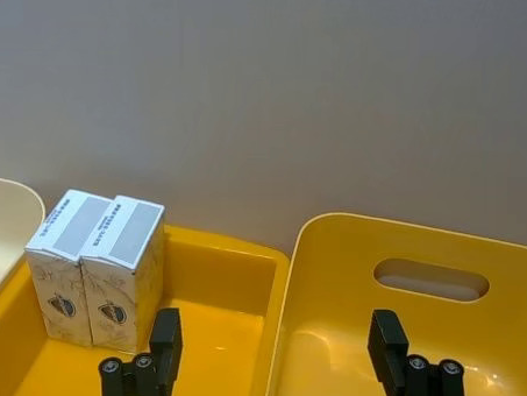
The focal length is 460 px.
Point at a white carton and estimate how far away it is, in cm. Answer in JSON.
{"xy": [54, 249], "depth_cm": 27.6}
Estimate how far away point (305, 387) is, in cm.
34.0
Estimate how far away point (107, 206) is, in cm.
30.8
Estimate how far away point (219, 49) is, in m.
0.25
